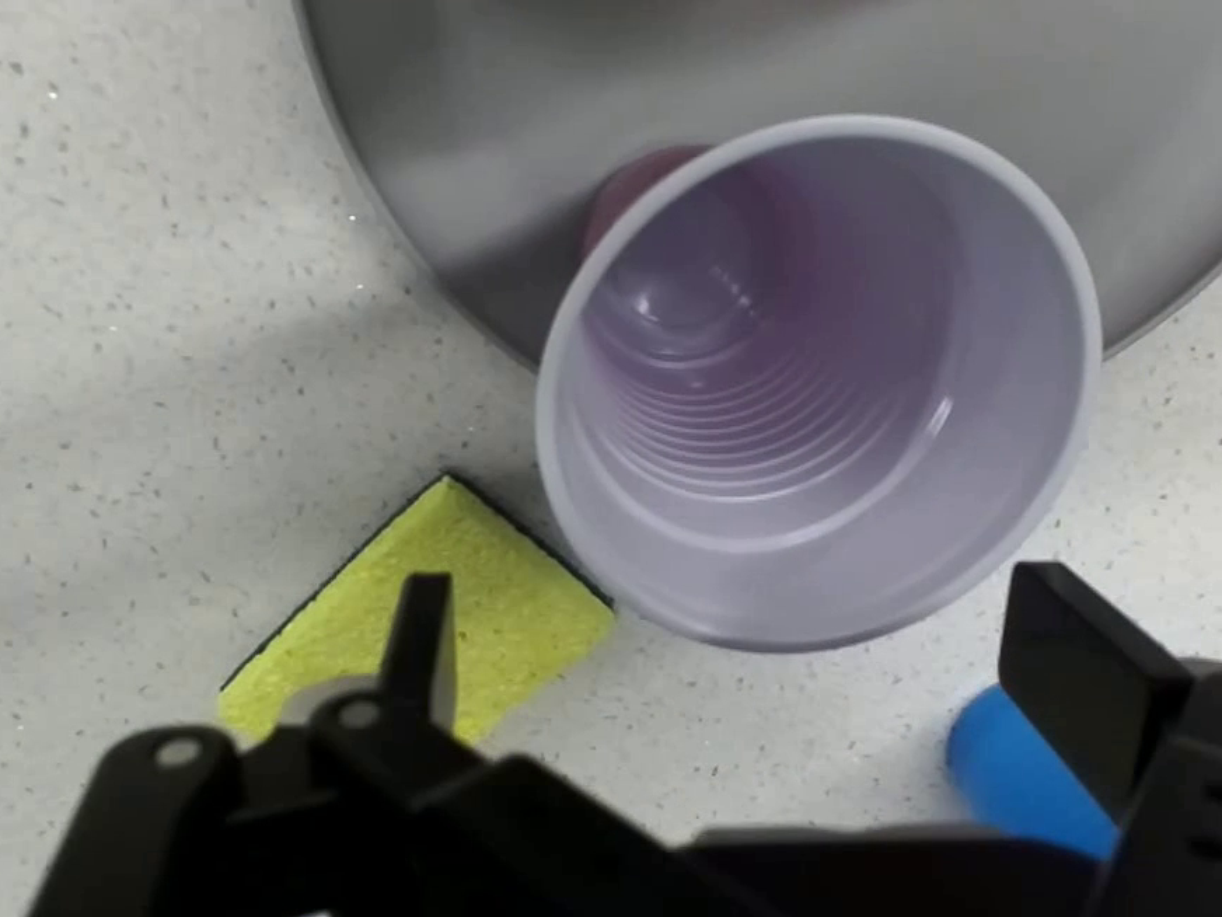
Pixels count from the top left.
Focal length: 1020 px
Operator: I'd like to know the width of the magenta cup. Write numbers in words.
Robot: Nine centimetres
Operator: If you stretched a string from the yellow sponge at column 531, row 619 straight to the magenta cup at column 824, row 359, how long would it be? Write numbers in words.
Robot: Eleven centimetres
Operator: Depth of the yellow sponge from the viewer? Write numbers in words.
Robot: Thirty centimetres
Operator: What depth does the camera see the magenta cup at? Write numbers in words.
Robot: Twenty-five centimetres
